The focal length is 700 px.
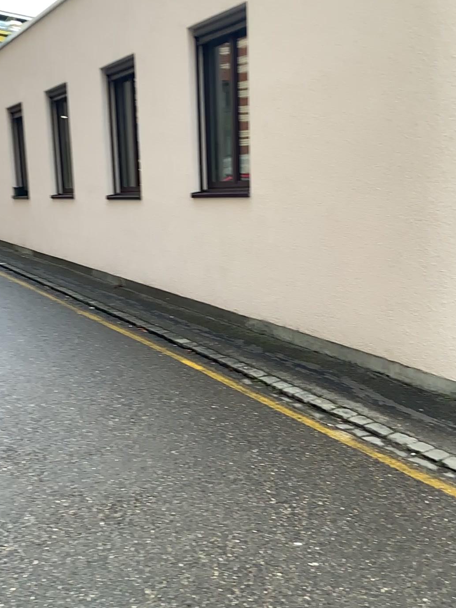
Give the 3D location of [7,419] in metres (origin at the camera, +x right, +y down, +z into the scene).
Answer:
(-1.40, 0.73, 4.42)

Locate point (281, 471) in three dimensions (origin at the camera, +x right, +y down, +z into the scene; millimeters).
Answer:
(290, 908, 3787)

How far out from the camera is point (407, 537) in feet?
10.2

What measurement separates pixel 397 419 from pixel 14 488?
244cm

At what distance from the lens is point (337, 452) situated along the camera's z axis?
4088mm

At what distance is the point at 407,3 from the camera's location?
4.78 metres

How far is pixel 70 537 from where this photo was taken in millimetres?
3017

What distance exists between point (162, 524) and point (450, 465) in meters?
1.70

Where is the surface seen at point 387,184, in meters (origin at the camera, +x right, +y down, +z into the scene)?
(1.13, -0.85, 5.02)

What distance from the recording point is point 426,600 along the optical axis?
8.65 ft

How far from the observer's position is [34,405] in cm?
468

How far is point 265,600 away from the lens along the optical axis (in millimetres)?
2615

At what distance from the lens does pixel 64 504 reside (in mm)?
3323

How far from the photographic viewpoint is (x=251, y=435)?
14.1 ft
